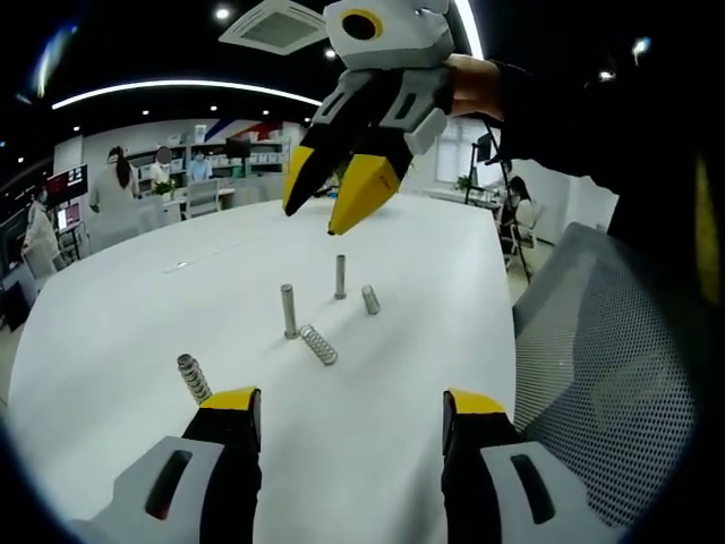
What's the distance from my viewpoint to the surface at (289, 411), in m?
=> 0.159 m
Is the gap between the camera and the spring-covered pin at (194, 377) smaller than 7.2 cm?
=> no
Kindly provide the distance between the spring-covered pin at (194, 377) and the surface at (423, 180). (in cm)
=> 594.5 cm
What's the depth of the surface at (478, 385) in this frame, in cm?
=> 18.5 cm
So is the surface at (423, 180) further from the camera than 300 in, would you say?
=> no
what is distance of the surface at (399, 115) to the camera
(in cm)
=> 11.5 cm
